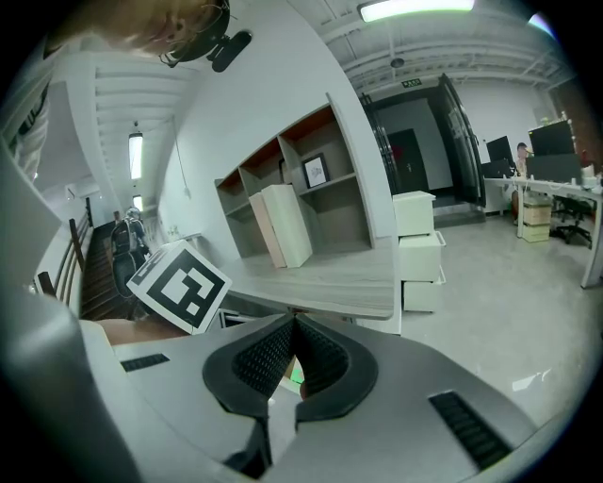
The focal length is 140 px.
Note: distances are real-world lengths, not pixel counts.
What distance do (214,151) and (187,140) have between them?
2.320ft

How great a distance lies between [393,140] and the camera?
2618 millimetres

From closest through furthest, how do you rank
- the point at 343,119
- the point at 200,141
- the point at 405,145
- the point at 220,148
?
the point at 343,119
the point at 220,148
the point at 200,141
the point at 405,145

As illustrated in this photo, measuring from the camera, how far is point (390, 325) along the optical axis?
0.70 m

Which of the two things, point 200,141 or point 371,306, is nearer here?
point 371,306

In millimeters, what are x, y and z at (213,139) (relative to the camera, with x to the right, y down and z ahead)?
(-693, -842, 907)

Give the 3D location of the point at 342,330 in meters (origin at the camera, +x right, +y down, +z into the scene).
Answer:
(0.027, 0.055, 0.078)

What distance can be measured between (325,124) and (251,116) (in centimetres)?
50.4

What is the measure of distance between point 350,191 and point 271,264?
0.50 metres

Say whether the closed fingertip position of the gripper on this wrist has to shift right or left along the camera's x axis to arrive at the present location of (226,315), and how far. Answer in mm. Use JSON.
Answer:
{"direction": "left", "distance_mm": 63}

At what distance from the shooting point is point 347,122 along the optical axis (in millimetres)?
471

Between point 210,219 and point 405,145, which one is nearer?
point 210,219

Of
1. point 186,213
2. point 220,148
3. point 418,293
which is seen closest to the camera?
point 418,293

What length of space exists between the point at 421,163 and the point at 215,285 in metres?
4.24

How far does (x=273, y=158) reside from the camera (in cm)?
71.3

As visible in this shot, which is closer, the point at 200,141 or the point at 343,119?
the point at 343,119

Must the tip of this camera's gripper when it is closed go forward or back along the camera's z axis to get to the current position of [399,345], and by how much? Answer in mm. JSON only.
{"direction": "back", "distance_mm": 52}

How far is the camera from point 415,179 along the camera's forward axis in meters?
2.69

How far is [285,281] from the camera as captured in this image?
0.47 metres

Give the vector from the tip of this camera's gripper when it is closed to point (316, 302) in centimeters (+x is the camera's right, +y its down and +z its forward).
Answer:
(4.8, 8.6, 21.0)

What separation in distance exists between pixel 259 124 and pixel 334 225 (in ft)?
2.36

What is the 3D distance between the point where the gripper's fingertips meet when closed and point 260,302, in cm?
35.9

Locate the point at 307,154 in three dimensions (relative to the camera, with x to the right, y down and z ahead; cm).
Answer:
(4.2, -41.9, 61.2)

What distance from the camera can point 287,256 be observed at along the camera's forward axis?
558mm

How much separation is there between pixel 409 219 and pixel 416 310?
67.6 cm

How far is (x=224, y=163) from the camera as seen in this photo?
927 mm

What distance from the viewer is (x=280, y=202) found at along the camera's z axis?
0.50m
